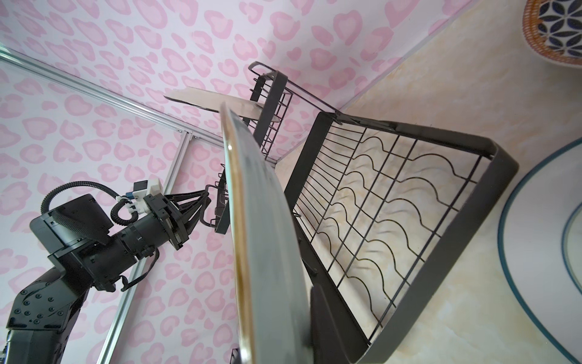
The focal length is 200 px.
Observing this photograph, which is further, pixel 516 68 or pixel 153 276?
pixel 153 276

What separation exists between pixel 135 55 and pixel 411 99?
0.728m

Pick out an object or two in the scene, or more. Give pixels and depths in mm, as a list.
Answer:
- rack (393, 205): 345 mm

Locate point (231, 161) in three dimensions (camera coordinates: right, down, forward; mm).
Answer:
(-21, -8, 76)

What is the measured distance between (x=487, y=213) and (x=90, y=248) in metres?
0.530

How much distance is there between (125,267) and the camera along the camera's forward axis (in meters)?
0.332

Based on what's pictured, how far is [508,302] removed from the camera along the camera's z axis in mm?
204

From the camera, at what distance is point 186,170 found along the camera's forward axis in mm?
830

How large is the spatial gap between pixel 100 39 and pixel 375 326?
89.9cm

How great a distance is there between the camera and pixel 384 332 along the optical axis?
0.739ft

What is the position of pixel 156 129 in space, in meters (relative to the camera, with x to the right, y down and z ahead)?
(-0.525, -0.200, 0.807)

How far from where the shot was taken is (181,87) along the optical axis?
667 mm

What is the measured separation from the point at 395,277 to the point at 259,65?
0.540 m

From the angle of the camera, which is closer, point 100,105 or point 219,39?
point 219,39

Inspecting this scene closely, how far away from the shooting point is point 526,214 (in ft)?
0.644

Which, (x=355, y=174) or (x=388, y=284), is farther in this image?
(x=355, y=174)

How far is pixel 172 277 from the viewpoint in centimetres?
73.4

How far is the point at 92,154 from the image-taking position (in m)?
0.697
